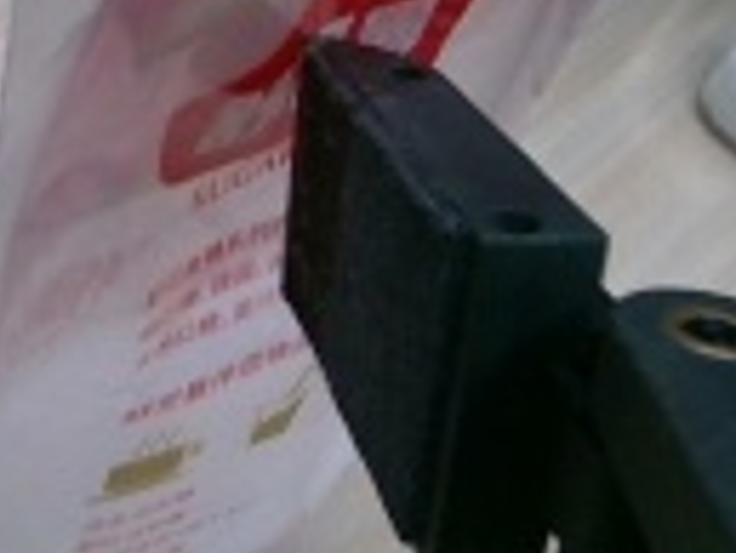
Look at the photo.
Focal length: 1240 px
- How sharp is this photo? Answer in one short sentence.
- The photo is blurry and low in resolution, so fine details are hard to make out.
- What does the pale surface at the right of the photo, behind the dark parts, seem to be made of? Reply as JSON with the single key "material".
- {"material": "wood or wood-look laminate"}
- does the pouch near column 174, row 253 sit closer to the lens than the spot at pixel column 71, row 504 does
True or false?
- True
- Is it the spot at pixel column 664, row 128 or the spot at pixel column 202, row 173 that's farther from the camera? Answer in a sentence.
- The spot at pixel column 664, row 128 sits farther back.
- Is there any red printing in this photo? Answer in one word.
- Yes
